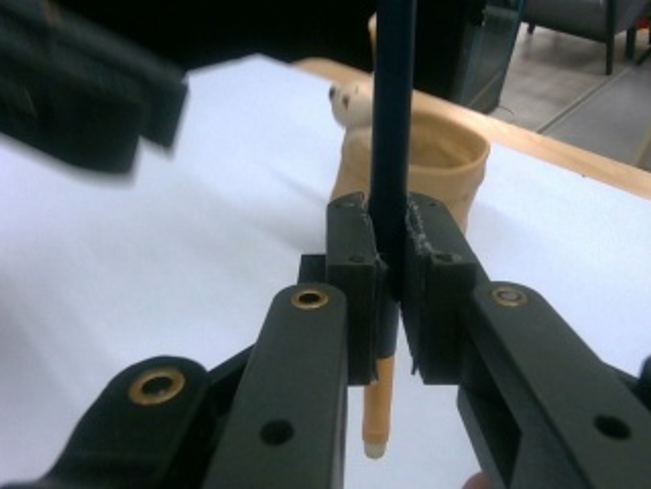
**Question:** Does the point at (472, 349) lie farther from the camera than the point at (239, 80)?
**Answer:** Nope

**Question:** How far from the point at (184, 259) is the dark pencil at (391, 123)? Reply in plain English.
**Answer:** They're about 7.8 inches apart.

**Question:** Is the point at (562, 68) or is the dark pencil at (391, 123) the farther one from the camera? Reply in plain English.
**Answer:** The point at (562, 68), by depth.

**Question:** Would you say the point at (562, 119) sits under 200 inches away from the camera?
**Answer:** Yep

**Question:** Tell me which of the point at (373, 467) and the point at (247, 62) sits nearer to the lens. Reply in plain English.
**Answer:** Closer: the point at (373, 467)

